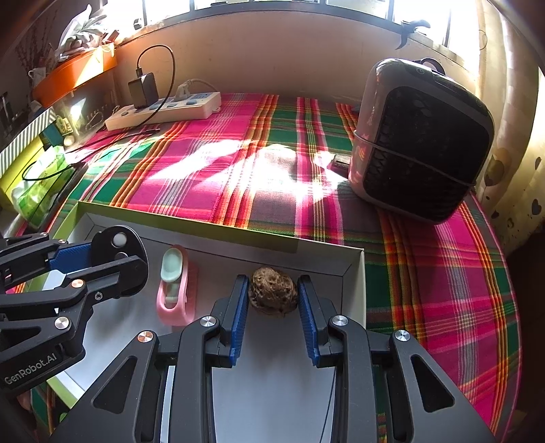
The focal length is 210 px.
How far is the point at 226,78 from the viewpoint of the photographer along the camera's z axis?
37.0 centimetres

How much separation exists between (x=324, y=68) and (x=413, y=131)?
1.091ft

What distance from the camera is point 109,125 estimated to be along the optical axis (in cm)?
30.7

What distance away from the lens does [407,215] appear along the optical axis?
163 mm

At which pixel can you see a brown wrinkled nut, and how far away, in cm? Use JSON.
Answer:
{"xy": [273, 295], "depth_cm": 10.2}

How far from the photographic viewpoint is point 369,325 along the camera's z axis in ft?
0.385

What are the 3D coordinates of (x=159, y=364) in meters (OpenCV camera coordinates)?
(-0.044, 0.053, 0.061)

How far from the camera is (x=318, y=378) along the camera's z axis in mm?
97

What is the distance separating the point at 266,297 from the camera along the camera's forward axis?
0.103 m

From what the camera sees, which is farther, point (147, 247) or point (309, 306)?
point (147, 247)

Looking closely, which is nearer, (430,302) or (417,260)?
(430,302)

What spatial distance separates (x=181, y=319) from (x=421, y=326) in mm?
163

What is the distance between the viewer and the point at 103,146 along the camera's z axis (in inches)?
10.65

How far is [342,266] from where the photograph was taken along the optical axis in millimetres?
126

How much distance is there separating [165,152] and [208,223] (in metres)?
0.180

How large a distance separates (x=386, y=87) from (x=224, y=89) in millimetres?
405

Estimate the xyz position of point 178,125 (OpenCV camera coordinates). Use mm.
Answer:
(-147, -163, 281)

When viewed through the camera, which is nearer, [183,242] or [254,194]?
[183,242]
